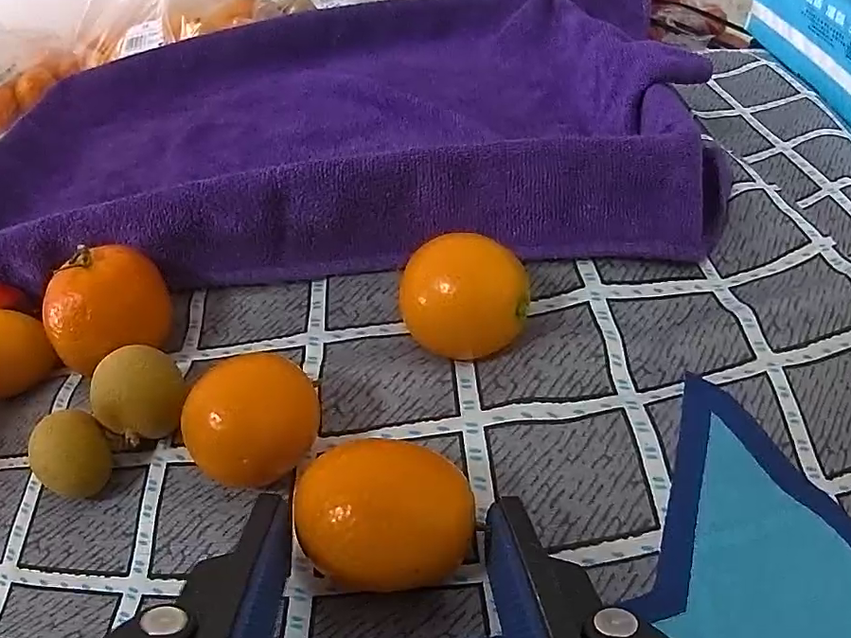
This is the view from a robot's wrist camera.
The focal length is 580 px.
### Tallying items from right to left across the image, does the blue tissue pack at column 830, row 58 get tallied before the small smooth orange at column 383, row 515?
Yes

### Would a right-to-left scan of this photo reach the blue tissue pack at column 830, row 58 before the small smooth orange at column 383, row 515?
Yes

